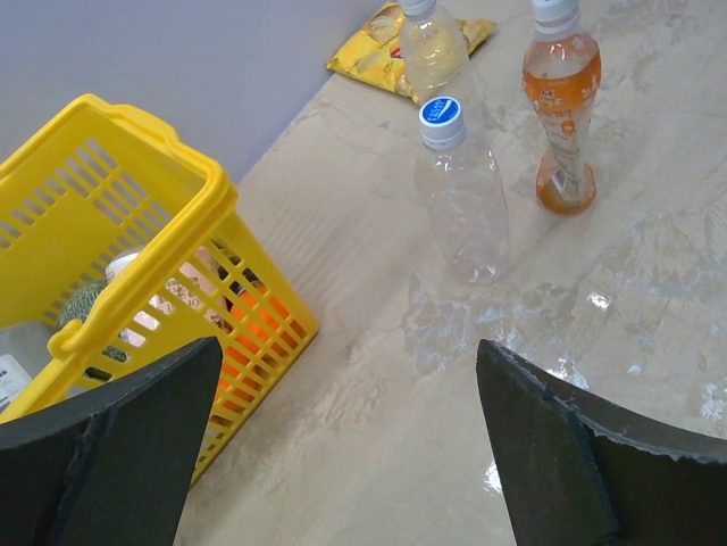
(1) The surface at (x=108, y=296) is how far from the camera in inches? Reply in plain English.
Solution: The range from the camera to the surface at (x=108, y=296) is 10.9 inches.
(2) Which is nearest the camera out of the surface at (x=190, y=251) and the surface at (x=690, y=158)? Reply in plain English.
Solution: Depth-wise, of the surface at (x=190, y=251) and the surface at (x=690, y=158), the nearer is the surface at (x=190, y=251).
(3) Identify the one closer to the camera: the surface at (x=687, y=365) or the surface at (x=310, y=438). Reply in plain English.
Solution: The surface at (x=687, y=365) and the surface at (x=310, y=438) differ in depth, and the closer of them is the surface at (x=687, y=365).
